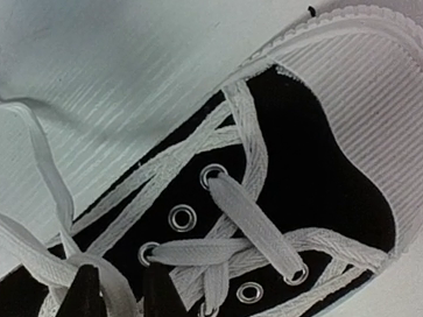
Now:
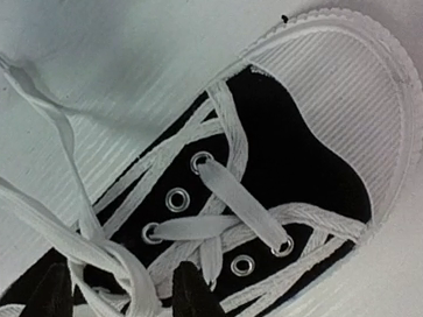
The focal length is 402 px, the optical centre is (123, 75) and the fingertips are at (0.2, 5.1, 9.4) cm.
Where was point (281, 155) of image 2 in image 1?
[304, 172]
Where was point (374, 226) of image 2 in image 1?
[396, 256]
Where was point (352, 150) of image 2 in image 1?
[383, 172]
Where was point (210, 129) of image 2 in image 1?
[225, 139]
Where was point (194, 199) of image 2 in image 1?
[201, 219]
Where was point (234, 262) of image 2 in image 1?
[241, 289]
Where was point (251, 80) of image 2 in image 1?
[276, 83]
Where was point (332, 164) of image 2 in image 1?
[359, 187]
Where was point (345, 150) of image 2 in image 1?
[375, 172]
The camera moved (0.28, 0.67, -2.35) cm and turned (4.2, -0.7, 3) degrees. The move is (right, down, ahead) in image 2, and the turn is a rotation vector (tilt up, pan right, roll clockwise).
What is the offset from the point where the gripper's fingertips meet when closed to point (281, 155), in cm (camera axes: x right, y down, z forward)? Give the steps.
In image 1: (304, 172)
Lens distortion: large, but it mostly cancels out here
Without the rotation = (304, 172) rotated by (-4.2, 0.7, -3) degrees = (319, 194)
Parallax in y = 194 − 155 = 39 px
Pixels from centre = 194 − 75 = 119 px
Depth = (focal length × move down − pixels from centre × move ahead) / parallax = (402 × 0.67 − 119 × (-2.35)) / 39 = (269.34 − (-279.65)) / 39 = 548.99 / 39 = 14.1 cm
Right of the camera ≈ 5.9 cm
Down from the camera ≈ 3.0 cm
Offset = (right, down, depth) − fingertips = (5.9, 3.0, 14.1) − (0.2, 5.1, 9.4) = (5.7, -2.1, 4.7) cm
Between the fingers? no
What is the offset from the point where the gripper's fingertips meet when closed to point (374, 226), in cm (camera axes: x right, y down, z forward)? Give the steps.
In image 1: (396, 256)
Lens distortion: too large to triangulate
Depth by eye ≈ 12.1 cm
Right of the camera ≈ 9.2 cm
Down from the camera ≈ 5.6 cm
Offset = (right, down, depth) − fingertips = (9.2, 5.6, 12.1) − (0.2, 5.1, 9.4) = (9.0, 0.5, 2.7) cm
Between the fingers? no
